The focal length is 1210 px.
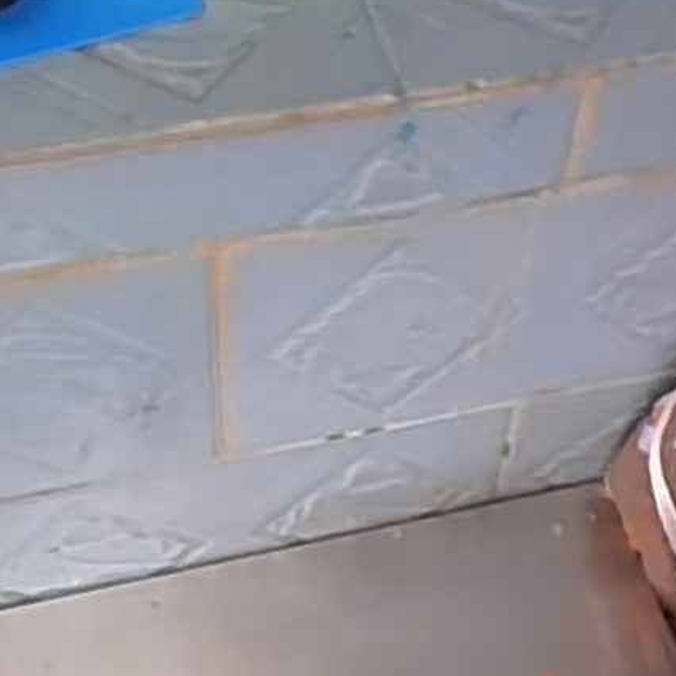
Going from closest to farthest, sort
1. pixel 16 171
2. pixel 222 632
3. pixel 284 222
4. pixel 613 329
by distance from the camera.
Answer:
pixel 16 171
pixel 284 222
pixel 613 329
pixel 222 632

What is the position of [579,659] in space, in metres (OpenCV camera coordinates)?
(0.116, 0.153, 0.605)

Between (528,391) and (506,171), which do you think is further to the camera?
(528,391)

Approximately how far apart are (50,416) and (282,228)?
0.435 feet

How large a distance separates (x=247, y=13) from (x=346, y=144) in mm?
63

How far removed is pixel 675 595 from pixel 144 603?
26.6 cm

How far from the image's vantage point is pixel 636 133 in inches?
17.73

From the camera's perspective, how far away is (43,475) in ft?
1.729

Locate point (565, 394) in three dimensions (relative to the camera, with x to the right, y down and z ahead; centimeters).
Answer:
(10.8, 2.6, 58.4)

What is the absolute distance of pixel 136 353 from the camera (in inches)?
18.73

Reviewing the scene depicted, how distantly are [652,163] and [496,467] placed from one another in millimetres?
210

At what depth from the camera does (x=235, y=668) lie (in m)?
0.591

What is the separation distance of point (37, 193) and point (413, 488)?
288 mm

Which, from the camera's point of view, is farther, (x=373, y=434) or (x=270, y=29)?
(x=373, y=434)

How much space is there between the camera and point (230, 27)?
42.2 centimetres

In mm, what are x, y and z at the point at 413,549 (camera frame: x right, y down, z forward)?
(38, 107, 633)

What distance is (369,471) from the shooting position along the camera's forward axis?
0.595m

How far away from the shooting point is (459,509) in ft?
2.101

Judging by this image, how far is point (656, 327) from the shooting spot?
0.559 meters

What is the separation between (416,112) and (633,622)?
1.049ft

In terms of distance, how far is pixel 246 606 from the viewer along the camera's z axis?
24.07 inches

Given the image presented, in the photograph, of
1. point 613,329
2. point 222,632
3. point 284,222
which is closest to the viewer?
point 284,222
